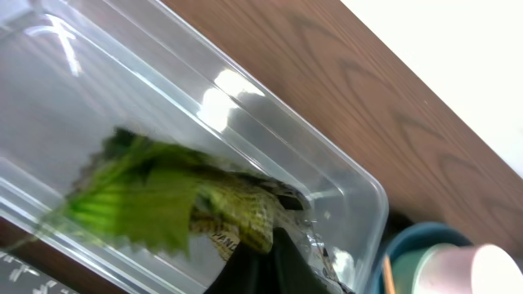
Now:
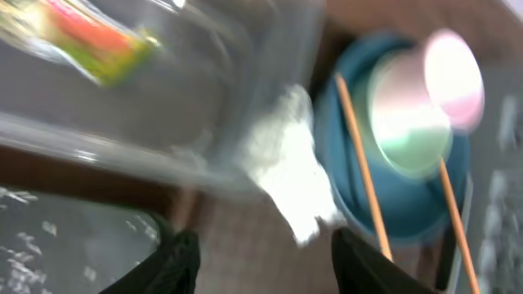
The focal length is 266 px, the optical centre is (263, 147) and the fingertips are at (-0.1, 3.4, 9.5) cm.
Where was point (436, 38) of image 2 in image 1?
[484, 245]
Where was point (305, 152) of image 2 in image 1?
out of view
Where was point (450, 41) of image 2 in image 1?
[496, 249]
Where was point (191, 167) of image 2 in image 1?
out of view
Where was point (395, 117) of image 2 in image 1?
out of view
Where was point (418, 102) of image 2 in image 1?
out of view
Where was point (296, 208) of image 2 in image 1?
out of view
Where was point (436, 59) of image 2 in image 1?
[485, 267]
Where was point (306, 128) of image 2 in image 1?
out of view
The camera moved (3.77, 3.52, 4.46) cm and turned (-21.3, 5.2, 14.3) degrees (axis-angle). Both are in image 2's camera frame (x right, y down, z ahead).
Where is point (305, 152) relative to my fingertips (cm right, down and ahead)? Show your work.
Same point in image 1: out of view, so can't triangulate
Depth by eye ~ 23.0 cm
Right of the camera = (x - centre x) * depth / focal length = (305 - 263) * 23.0 / 266 = 3.6 cm
Down from the camera = (y - centre y) * depth / focal length = (152 - 147) * 23.0 / 266 = 0.4 cm
Offset = (right, down, depth) - fingertips = (3.6, 0.4, 23.0) - (-0.1, 3.4, 9.5) = (3.7, -3.0, 13.5) cm
Would the fingertips close on that exact spot? no
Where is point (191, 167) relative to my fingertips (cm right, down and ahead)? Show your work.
Same point in image 1: out of view, so can't triangulate
Depth by eye ~ 21.3 cm
Right of the camera = (x - centre x) * depth / focal length = (191 - 263) * 21.3 / 266 = -5.8 cm
Down from the camera = (y - centre y) * depth / focal length = (167 - 147) * 21.3 / 266 = 1.6 cm
Offset = (right, down, depth) - fingertips = (-5.8, 1.6, 21.3) - (-0.1, 3.4, 9.5) = (-5.7, -1.8, 11.8) cm
Would the fingertips close on that exact spot? no
